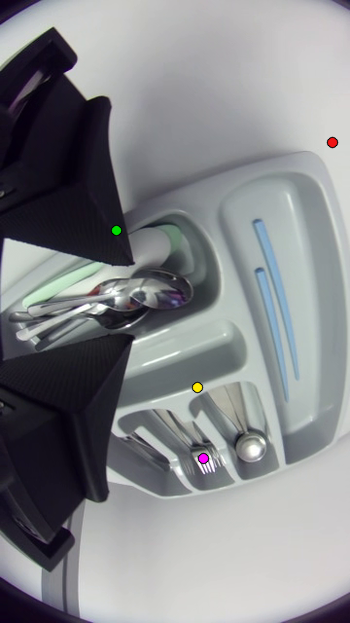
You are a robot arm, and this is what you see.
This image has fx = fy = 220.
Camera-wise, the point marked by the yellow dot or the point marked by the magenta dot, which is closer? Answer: The point marked by the yellow dot
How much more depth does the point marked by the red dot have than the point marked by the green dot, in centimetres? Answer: 3.0cm
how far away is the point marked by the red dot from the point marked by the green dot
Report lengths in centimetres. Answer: 18.2cm
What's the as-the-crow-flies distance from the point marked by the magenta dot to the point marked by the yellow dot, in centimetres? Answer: 19.6cm
